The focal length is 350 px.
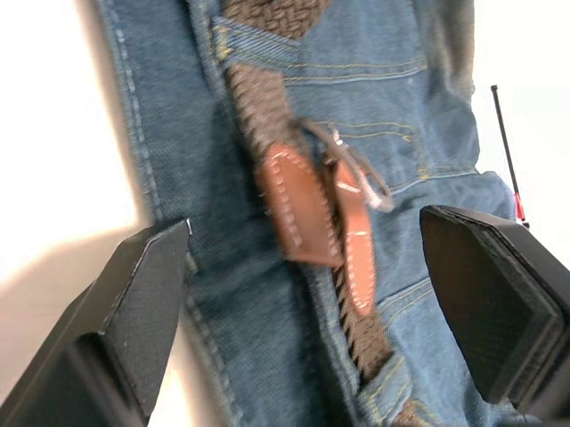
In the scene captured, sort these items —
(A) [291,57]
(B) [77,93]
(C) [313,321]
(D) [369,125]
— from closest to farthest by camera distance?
(B) [77,93] < (C) [313,321] < (A) [291,57] < (D) [369,125]

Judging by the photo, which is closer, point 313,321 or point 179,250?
point 179,250

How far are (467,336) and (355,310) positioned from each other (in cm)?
4.3

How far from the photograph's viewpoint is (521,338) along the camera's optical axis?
61mm

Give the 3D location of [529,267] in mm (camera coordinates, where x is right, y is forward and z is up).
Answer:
(45, 63, -10)

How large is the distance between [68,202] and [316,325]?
7.8cm

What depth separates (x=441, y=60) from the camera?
0.295 m

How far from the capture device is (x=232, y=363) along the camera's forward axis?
0.326 feet

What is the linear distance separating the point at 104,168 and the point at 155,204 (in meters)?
0.016

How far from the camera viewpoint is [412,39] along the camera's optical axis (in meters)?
0.274

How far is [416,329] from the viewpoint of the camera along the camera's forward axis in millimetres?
178

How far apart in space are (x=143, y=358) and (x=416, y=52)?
29.1cm

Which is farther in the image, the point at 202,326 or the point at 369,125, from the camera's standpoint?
the point at 369,125

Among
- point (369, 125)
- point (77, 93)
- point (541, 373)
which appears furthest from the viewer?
point (369, 125)

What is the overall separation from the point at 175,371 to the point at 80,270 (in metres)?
0.036

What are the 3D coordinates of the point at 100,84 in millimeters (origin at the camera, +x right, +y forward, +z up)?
(-49, 92, 34)

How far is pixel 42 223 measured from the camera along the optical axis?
0.078 m

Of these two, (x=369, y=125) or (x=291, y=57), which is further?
(x=369, y=125)

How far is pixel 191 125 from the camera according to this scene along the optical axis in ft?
0.347

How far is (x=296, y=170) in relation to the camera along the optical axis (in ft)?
0.356

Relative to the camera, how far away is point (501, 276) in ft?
0.212

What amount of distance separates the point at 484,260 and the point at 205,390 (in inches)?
3.09

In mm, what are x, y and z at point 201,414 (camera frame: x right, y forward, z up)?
(-23, 93, -55)
